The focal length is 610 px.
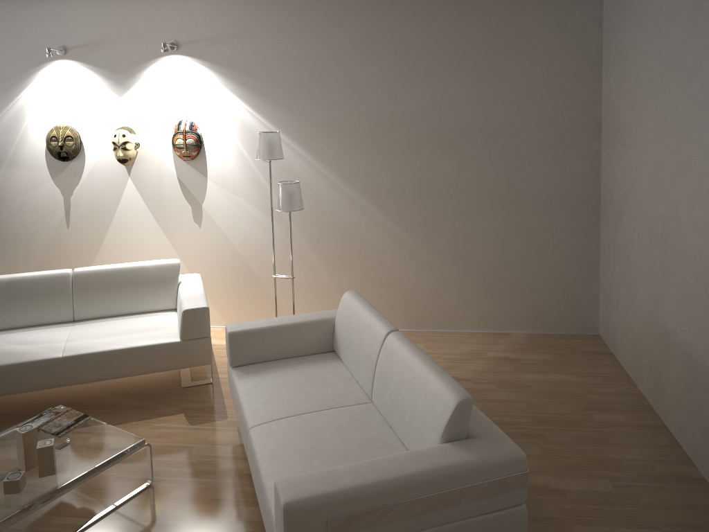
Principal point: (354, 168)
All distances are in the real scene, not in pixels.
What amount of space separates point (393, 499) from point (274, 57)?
11.6 ft

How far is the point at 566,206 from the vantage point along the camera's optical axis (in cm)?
468

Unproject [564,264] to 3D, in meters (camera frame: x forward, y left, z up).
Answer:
(4.73, -1.64, -0.75)

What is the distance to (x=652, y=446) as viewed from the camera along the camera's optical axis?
3.20m

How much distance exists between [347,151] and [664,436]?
2.82 metres

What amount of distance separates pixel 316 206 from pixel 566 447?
253 centimetres

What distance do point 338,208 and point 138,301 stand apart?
165cm

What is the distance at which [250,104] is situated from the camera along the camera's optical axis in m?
4.91

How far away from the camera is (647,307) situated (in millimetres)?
3677

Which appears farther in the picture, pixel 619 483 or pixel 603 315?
pixel 603 315

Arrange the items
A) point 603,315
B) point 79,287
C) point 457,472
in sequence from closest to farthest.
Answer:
point 457,472
point 79,287
point 603,315

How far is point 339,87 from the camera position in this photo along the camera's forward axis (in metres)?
4.81

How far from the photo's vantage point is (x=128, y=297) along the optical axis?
170 inches

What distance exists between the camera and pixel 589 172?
15.2 feet

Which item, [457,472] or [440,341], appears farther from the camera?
[440,341]

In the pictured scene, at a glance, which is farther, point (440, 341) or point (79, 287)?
point (440, 341)

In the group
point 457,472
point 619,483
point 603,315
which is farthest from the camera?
point 603,315

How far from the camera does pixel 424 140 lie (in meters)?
4.77

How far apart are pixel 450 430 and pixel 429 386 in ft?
0.68

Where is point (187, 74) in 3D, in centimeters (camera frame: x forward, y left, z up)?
(495, 136, 77)

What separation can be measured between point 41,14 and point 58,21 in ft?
0.53

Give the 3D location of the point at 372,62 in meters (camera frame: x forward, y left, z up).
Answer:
(4.75, -0.14, 0.83)

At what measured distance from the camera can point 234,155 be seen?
196 inches
